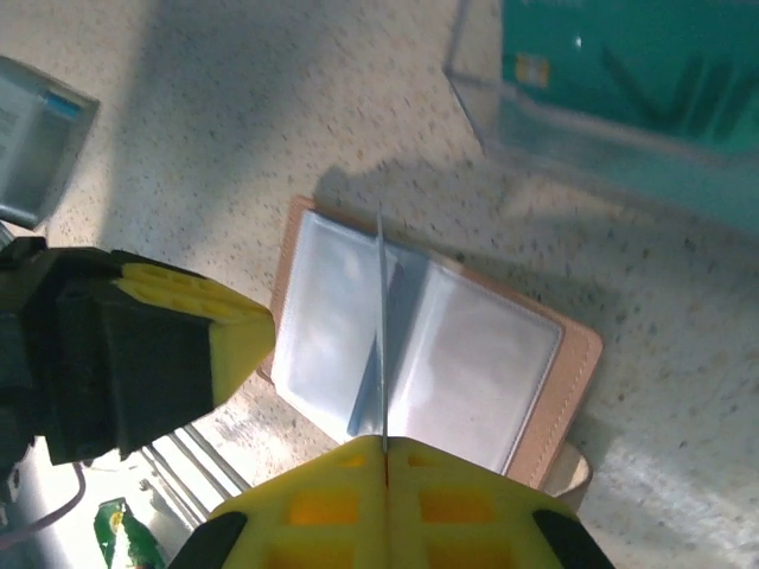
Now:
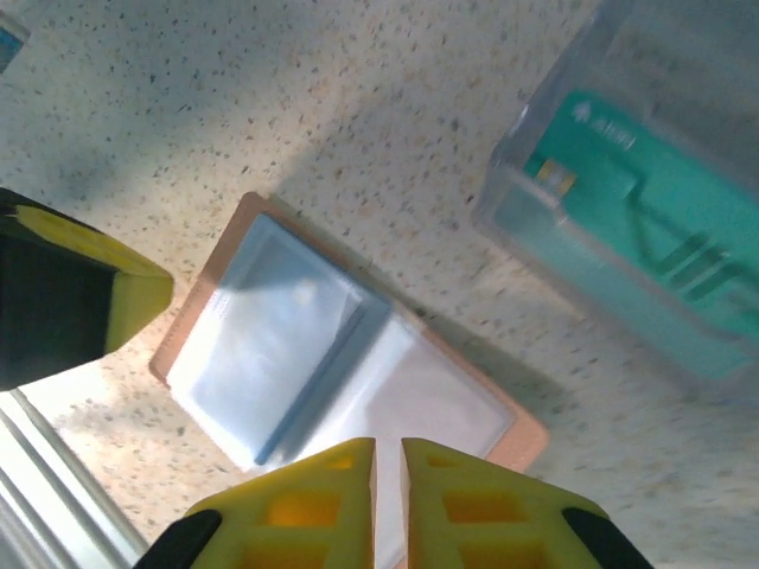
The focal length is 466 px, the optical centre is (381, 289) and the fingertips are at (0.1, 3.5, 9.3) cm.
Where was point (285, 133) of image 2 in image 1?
[311, 137]
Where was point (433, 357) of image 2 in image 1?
[477, 295]
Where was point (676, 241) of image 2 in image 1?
[671, 79]
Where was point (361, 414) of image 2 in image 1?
[425, 364]
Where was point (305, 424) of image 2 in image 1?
[384, 387]
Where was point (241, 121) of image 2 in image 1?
[278, 141]
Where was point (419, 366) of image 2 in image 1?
[466, 307]
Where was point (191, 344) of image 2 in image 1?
[280, 342]
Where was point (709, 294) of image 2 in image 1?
[737, 125]
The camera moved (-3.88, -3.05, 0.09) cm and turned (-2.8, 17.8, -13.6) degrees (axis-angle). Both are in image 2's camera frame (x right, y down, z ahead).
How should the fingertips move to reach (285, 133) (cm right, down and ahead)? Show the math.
Same point in image 1: (311, 137)
Lens distortion: small
Corrected for the turn = (311, 137) rotated by (2.8, -17.8, 13.6) degrees = (196, 64)
Shift in x = 196 - 285 = -89 px
Pixels from centre = 196 - 381 = -185 px
Depth = (focal length · move right - pixels from centre · move ahead) / shift = (466 · (-3.88) - (-185) · 0.09) / (-89) = (-1808.08 - (-16.65)) / (-89) = -1791.43 / (-89) = 20.1 cm
Right of the camera = (x - centre x) · depth / focal length = (285 - 381) · 20.1 / 466 = -4.1 cm
Down from the camera = (y - centre y) · depth / focal length = (133 - 289) · 20.1 / 466 = -6.7 cm
From the fingertips = (right, down, depth) - fingertips = (-4.1, -6.7, 20.1) - (0.1, 3.5, 9.3) = (-4.2, -10.2, 10.8) cm
If I closed now, would that point be between the fingertips? no
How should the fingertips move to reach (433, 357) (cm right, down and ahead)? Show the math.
Same point in image 1: (477, 295)
Lens distortion: small
Corrected for the turn = (477, 295) rotated by (2.8, -17.8, 13.6) degrees = (331, 277)
Shift in x = 331 - 433 = -102 px
Pixels from centre = 331 - 381 = -50 px
Depth = (focal length · move right - pixels from centre · move ahead) / shift = (466 · (-3.88) - (-50) · 0.09) / (-102) = (-1808.08 - (-4.5)) / (-102) = -1803.58 / (-102) = 17.7 cm
Right of the camera = (x - centre x) · depth / focal length = (433 - 381) · 17.7 / 466 = 2.0 cm
Down from the camera = (y - centre y) · depth / focal length = (357 - 289) · 17.7 / 466 = 2.6 cm
From the fingertips = (right, down, depth) - fingertips = (2.0, 2.6, 17.7) - (0.1, 3.5, 9.3) = (1.9, -0.9, 8.4) cm
If I closed now, would that point be between the fingertips? no
